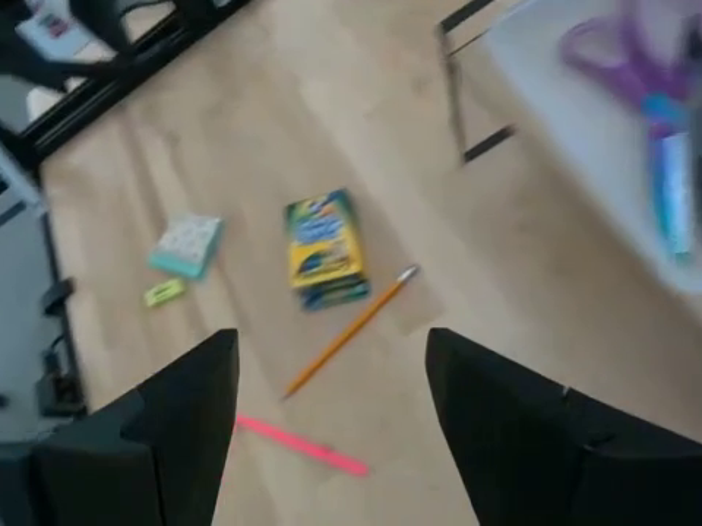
> Of the two sideways gaps around the purple-handled scissors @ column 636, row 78, is the gap to the left border the larger one?
yes
> Should the operator aim the camera further left or right to frame the purple-handled scissors in the middle?
right
